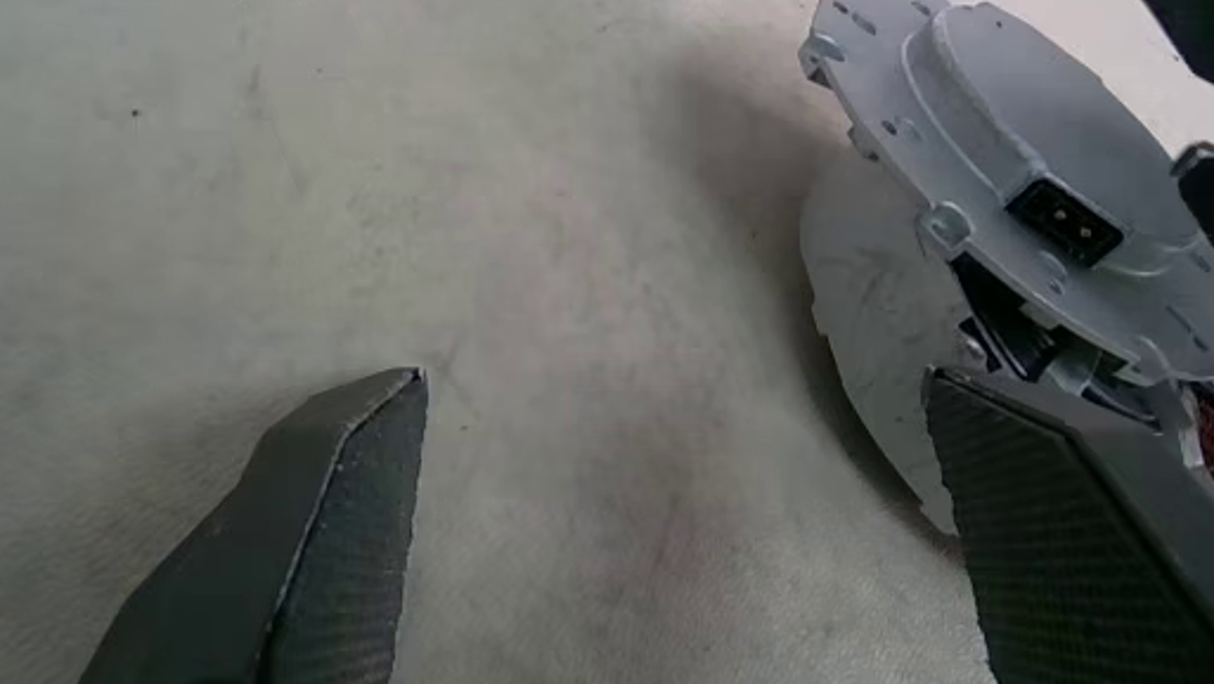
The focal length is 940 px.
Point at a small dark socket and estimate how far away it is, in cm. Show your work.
Location: (1063, 214)
Endpoints: (1023, 193), (1106, 252)
Span in pixels = sqrt((1106 - 1023)**2 + (252 - 193)**2) = 102 px
Actual span ~ 1.5 cm
Depth = focal length * actual span / span in pixels = 940 * 1.5 / 102 = 13.8 cm
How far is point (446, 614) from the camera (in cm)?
9.3
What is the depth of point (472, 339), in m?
0.11
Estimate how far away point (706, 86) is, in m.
0.17
